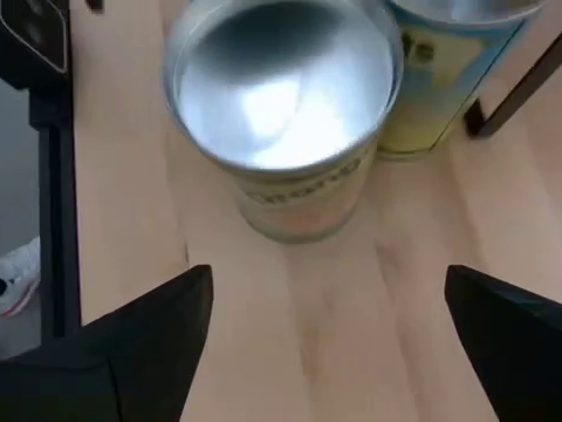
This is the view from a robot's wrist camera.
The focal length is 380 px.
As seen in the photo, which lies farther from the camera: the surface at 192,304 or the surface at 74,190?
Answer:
The surface at 74,190, by depth.
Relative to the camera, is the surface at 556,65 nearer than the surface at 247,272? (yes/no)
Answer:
Yes.
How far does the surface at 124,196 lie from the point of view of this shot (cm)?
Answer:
Looks like 20.6 cm.
